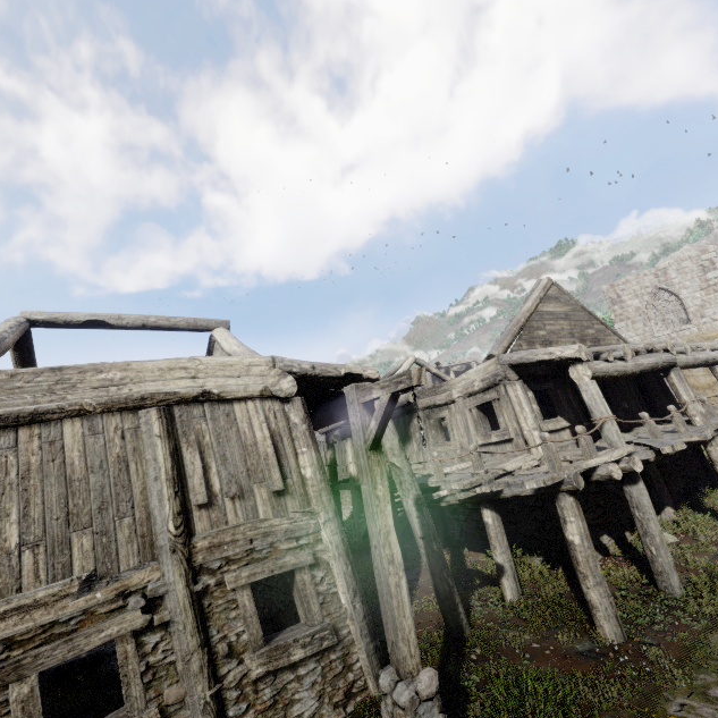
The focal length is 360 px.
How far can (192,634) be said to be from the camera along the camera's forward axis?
4.89 metres

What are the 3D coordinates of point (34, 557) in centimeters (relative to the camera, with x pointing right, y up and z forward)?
(-404, -249, 452)

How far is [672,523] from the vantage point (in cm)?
1090

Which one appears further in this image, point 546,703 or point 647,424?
point 647,424

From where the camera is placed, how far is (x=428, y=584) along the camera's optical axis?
10025mm

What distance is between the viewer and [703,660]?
5.34m

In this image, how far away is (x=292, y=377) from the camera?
7.05 m

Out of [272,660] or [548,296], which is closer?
[272,660]

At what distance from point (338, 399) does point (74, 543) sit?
5.59 metres

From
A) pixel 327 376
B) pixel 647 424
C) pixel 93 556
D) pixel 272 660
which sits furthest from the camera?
pixel 647 424

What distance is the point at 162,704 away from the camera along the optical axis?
4557 mm

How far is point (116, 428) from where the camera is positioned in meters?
5.46

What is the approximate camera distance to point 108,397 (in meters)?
5.47

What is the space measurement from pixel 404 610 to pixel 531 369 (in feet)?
29.2

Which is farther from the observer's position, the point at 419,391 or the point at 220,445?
the point at 419,391

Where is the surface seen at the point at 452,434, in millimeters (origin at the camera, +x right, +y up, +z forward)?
(3339, -2752, 12991)

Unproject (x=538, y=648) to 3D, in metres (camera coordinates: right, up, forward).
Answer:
(3.17, -5.12, 6.37)

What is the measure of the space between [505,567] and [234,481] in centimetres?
654

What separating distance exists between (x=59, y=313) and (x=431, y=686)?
452 inches

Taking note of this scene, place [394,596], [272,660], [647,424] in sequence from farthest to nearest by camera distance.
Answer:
1. [647,424]
2. [272,660]
3. [394,596]

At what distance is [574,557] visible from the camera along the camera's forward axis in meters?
6.66

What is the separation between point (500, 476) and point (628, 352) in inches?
207

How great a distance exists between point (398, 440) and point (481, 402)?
4850 mm
